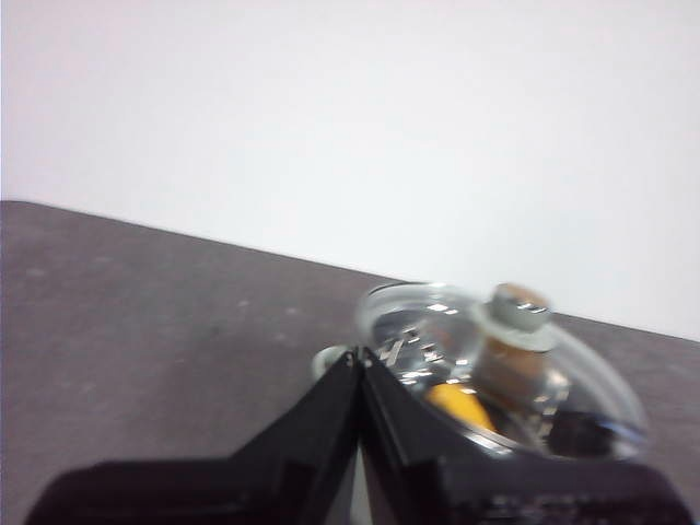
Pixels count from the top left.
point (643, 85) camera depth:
79 centimetres
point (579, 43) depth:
75 centimetres
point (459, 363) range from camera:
50 centimetres
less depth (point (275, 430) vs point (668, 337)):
Point (275, 430)
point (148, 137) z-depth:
74 centimetres
